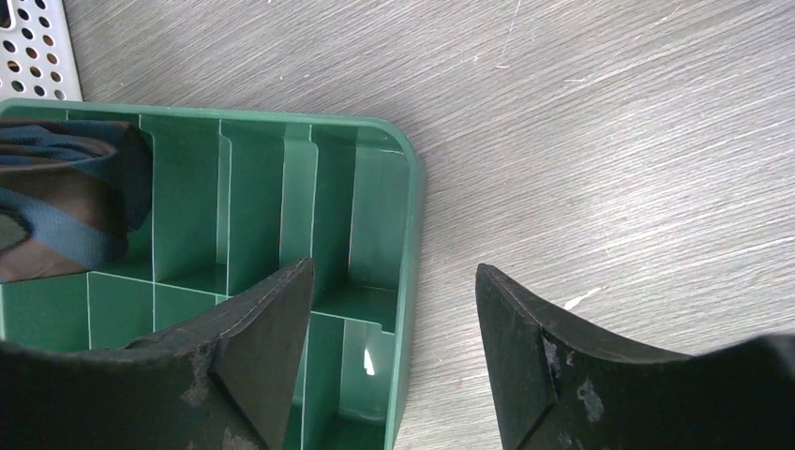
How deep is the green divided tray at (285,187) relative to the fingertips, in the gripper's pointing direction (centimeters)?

14.5

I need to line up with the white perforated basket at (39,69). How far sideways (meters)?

0.287 to the left

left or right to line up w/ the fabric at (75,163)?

left

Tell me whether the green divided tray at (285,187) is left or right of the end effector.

left

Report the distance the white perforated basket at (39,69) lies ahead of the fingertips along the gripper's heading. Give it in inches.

8.6

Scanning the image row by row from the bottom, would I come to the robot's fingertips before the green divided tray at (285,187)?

yes

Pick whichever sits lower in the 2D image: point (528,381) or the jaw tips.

point (528,381)

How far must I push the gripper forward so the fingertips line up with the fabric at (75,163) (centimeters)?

5.2

